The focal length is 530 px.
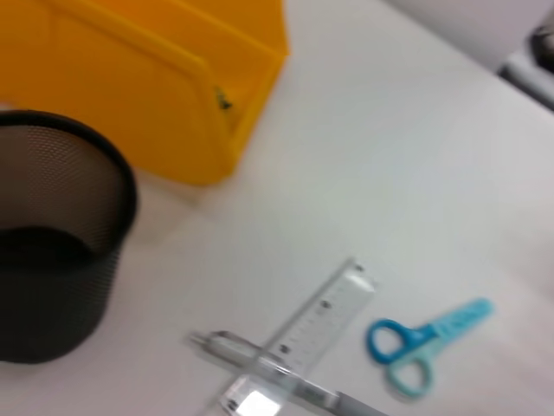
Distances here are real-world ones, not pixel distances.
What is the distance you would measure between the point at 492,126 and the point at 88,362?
468 mm

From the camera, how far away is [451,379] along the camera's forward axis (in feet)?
1.206

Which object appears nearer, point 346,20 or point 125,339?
point 125,339

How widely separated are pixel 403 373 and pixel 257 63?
0.250 m

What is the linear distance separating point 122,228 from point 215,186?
0.166 meters

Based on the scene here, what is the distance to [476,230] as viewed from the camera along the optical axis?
1.522ft

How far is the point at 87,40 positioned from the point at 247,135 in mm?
110

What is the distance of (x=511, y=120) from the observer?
1.926 ft

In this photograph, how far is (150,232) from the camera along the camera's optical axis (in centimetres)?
34.8

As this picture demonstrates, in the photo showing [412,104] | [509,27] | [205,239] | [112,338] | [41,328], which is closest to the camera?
[41,328]

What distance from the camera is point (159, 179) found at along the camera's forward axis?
37.5 cm

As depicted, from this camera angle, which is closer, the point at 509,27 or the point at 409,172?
the point at 409,172

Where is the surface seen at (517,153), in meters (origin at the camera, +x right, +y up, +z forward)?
(0.256, 0.059, 0.555)

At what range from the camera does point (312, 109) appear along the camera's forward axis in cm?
47.9

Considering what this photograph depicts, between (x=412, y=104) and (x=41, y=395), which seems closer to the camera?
(x=41, y=395)

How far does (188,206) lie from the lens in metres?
0.370

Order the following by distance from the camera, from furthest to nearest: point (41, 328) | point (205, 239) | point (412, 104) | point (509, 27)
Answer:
1. point (509, 27)
2. point (412, 104)
3. point (205, 239)
4. point (41, 328)

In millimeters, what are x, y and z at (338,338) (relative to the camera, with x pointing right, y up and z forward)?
(45, -86, 353)

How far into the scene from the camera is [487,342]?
39.7cm

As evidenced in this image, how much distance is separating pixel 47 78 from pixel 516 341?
0.382 meters

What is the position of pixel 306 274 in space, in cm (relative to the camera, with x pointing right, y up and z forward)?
(2.5, -4.5, 37.4)

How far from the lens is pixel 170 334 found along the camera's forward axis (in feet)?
1.032

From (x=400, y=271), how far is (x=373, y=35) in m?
0.303
